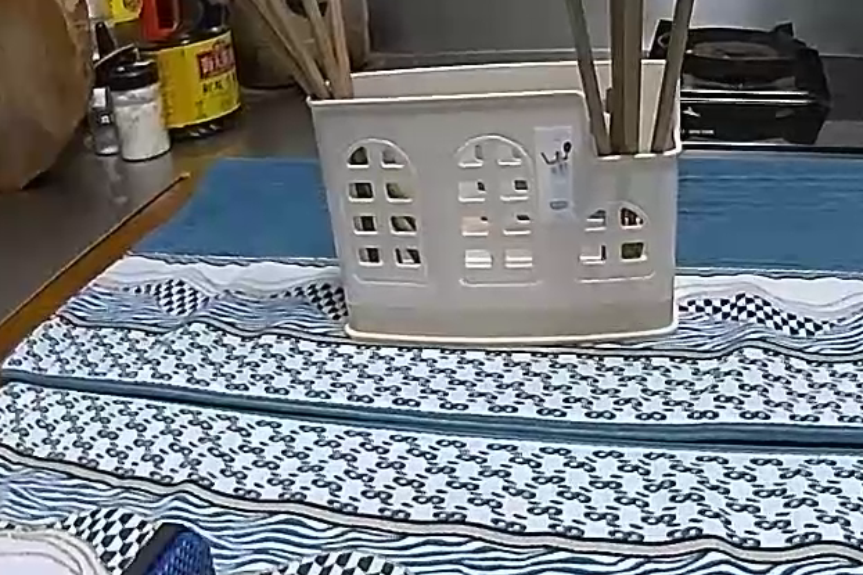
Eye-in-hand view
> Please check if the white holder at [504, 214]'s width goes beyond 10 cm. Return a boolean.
True
